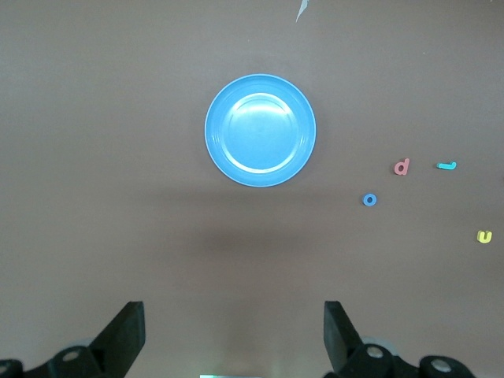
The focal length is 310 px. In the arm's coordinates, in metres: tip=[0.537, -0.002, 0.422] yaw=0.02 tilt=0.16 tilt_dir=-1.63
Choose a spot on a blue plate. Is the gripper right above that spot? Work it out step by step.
Blue plate: pixel (260, 130)
Going straight down, the gripper lands at: (251, 171)
Offset right in the image ≈ 0.017 m
Offset up in the image ≈ 0.075 m
Image right, in the arm's axes = (cos(yaw), sin(yaw)) = (cos(0.02), sin(0.02)) = (1.000, 0.020)
Image up, in the arm's axes = (-sin(yaw), cos(yaw)) = (-0.020, 1.000)
Move = offset right * image right + offset up * image up = 0.017 * (1.000, 0.020) + 0.075 * (-0.020, 1.000) = (0.016, 0.075) m
Target = tip + move = (0.537, -0.002) + (0.016, 0.075) = (0.553, 0.073) m
Length of the move = sqrt(0.016^2 + 0.075^2) = 0.077 m
Lined up (within 0.02 m)? 0.077 >= 0.02, so no
